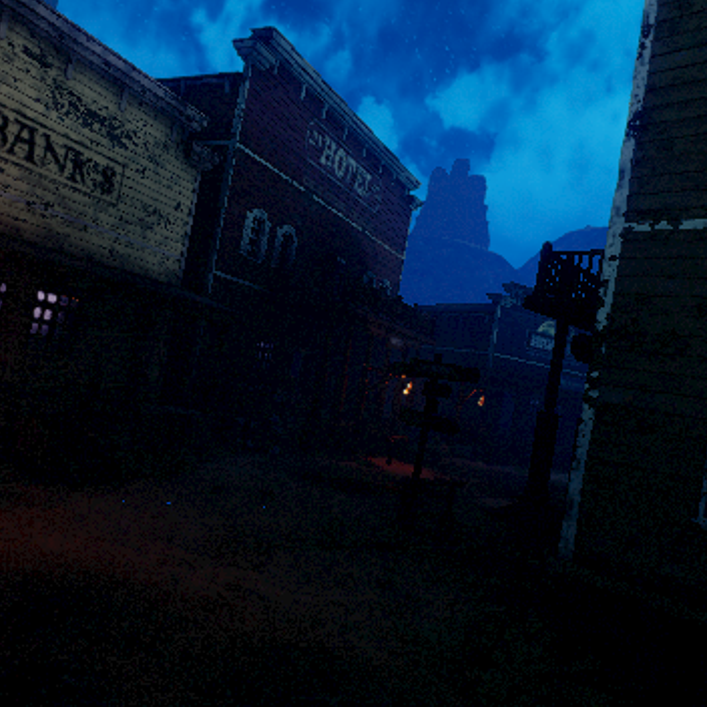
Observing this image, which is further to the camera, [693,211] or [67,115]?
[67,115]

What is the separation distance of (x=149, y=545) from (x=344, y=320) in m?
16.7

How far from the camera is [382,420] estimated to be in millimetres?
27848

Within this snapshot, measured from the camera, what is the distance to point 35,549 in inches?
288

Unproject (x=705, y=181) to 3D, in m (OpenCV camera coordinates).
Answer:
(3.81, -1.90, 7.59)

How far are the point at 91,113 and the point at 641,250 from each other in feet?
38.6

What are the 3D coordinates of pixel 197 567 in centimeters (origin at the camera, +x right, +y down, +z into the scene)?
(-199, 268, 798)

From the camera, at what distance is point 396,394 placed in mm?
27785

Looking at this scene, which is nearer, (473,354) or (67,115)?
(67,115)

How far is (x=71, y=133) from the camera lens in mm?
13362

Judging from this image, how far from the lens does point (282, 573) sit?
8.46 m

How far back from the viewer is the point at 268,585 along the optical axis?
7927 mm

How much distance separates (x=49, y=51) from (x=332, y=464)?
1289 centimetres

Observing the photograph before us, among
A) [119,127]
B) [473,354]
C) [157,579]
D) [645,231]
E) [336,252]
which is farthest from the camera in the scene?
[473,354]

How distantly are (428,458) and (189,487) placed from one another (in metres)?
14.7

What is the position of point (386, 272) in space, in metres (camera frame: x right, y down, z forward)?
(1.44, -3.99, 31.83)

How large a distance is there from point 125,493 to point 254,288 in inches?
449

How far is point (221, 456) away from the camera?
1634 centimetres

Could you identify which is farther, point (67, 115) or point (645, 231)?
point (67, 115)

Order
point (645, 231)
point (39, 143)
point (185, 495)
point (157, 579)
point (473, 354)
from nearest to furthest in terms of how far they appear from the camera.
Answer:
point (157, 579) → point (645, 231) → point (185, 495) → point (39, 143) → point (473, 354)

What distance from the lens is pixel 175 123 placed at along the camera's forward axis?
53.3ft

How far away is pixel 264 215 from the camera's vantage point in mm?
21053

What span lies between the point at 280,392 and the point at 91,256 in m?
6.88
